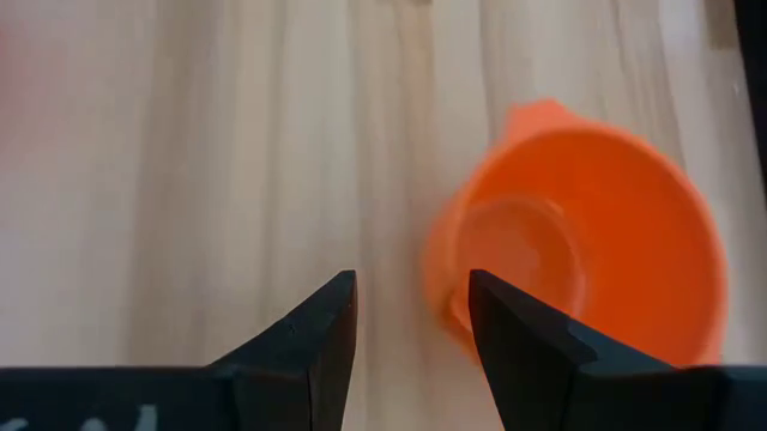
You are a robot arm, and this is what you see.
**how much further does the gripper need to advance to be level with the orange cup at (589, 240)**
4.3 cm

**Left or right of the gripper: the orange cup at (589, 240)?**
right

